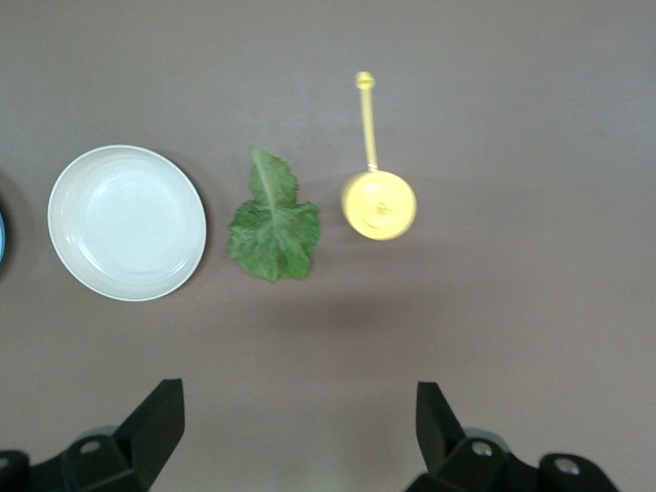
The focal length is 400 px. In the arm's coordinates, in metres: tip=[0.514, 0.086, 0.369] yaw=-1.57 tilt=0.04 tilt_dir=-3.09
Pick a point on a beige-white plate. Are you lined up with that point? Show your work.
Beige-white plate: pixel (126, 221)
Going straight down, the gripper lands at: (319, 249)
Gap right in the image ≈ -0.250 m
Gap up in the image ≈ 0.042 m
Image right, in the arm's axes = (cos(yaw), sin(yaw)) = (cos(-1.57), sin(-1.57)) = (0.001, -1.000)
Image up, in the arm's axes = (-sin(yaw), cos(yaw)) = (1.000, 0.001)
Move = gap right × image right + gap up × image up = -0.250 × (0.001, -1.000) + 0.042 × (1.000, 0.001) = (0.042, 0.250) m
New position = tip + move = (0.514, 0.086) + (0.042, 0.250) = (0.556, 0.336) m
Length of the move = √(0.042² + 0.250²) = 0.254 m
Lined up (within 0.02 m)? 0.254 ≥ 0.02, so no
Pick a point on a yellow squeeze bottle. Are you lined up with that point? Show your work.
Yellow squeeze bottle: pixel (379, 203)
Going straight down, the gripper lands at: (319, 249)
Gap right in the image ≈ 0.060 m
Gap up in the image ≈ 0.068 m
Image right, in the arm's axes = (cos(yaw), sin(yaw)) = (cos(-1.57), sin(-1.57)) = (0.001, -1.000)
Image up, in the arm's axes = (-sin(yaw), cos(yaw)) = (1.000, 0.001)
Move = gap right × image right + gap up × image up = 0.060 × (0.001, -1.000) + 0.068 × (1.000, 0.001) = (0.068, -0.060) m
New position = tip + move = (0.514, 0.086) + (0.068, -0.060) = (0.582, 0.026) m
Length of the move = √(0.068² + (-0.060)²) = 0.091 m
Lined up (within 0.02 m)? 0.091 ≥ 0.02, so no
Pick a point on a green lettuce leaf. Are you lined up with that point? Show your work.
Green lettuce leaf: pixel (273, 219)
Going straight down, the gripper lands at: (319, 249)
Gap right in the image ≈ -0.058 m
Gap up in the image ≈ 0.043 m
Image right, in the arm's axes = (cos(yaw), sin(yaw)) = (cos(-1.57), sin(-1.57)) = (0.001, -1.000)
Image up, in the arm's axes = (-sin(yaw), cos(yaw)) = (1.000, 0.001)
Move = gap right × image right + gap up × image up = -0.058 × (0.001, -1.000) + 0.043 × (1.000, 0.001) = (0.043, 0.058) m
New position = tip + move = (0.514, 0.086) + (0.043, 0.058) = (0.557, 0.144) m
Length of the move = √(0.043² + 0.058²) = 0.072 m
Lined up (within 0.02 m)? 0.072 ≥ 0.02, so no
